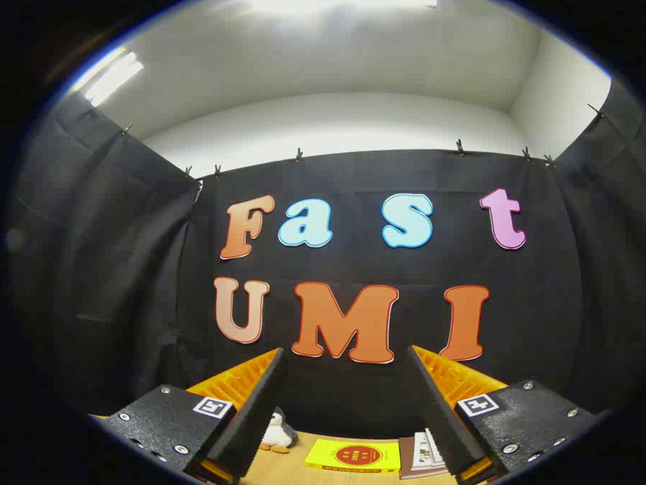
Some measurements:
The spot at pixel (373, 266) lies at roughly 80.1 centimetres from the camera.
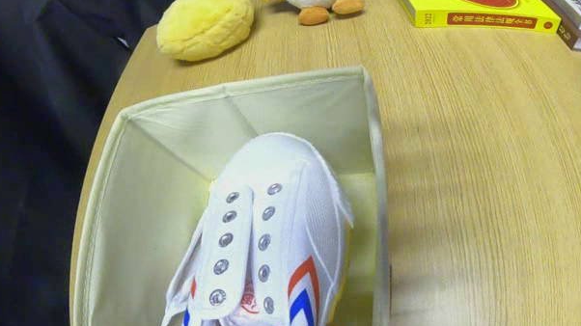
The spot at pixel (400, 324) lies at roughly 25.7 centimetres from the camera.
